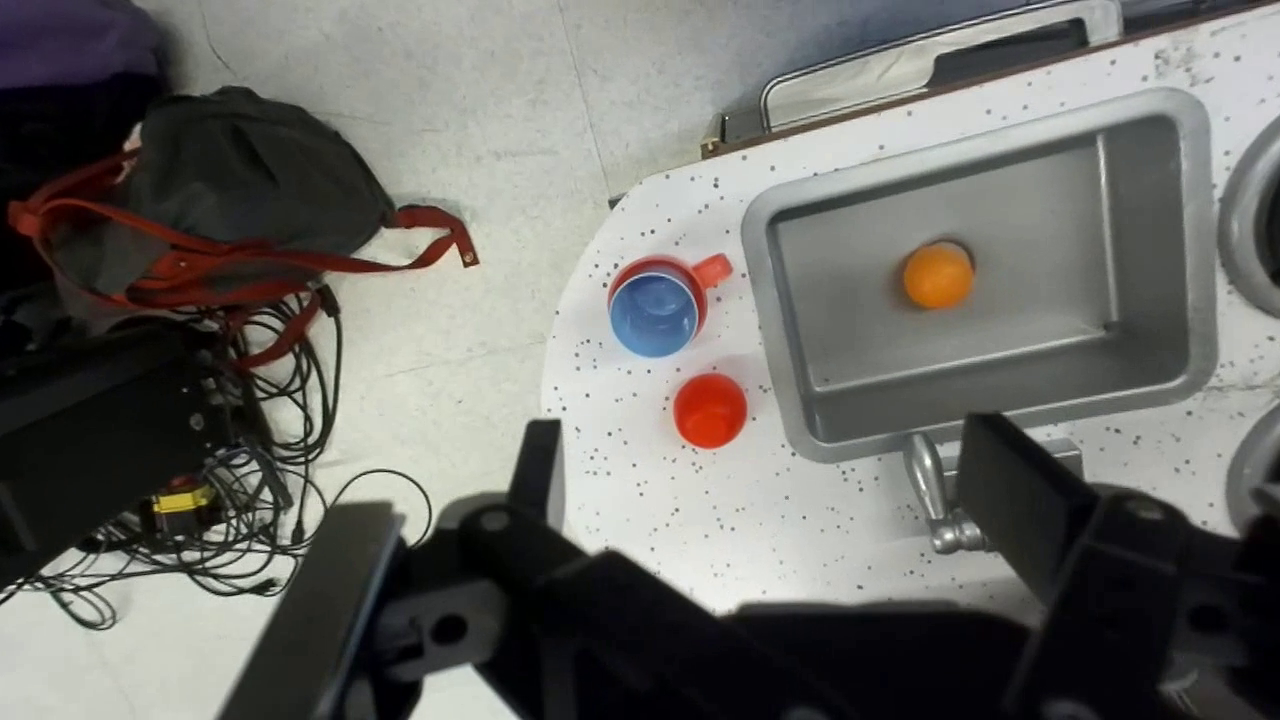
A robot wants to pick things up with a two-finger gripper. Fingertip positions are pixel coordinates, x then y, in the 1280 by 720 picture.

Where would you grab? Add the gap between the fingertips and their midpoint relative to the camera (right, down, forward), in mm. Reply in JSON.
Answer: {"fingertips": [[659, 396], [763, 410]], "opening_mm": 66, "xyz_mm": [47, 28, 471]}

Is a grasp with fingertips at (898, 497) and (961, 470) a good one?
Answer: Yes

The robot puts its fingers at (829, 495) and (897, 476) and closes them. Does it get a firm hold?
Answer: No

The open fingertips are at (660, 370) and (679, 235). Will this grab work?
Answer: Yes

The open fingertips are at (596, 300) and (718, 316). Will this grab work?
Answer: Yes

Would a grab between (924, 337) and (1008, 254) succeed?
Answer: No

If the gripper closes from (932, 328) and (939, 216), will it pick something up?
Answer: Yes

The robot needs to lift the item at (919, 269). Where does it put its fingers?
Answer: [[901, 309], [969, 235]]

